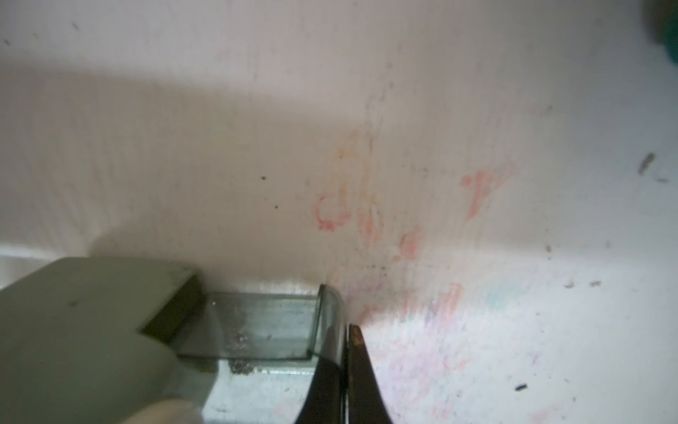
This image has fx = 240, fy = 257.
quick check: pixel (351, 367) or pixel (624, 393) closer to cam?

pixel (351, 367)

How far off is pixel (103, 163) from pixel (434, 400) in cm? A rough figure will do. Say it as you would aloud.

sixteen centimetres

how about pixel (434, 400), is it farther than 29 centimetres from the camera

no

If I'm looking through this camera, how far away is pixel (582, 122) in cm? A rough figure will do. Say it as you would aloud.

seven centimetres

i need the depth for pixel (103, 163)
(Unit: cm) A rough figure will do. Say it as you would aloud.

seven centimetres

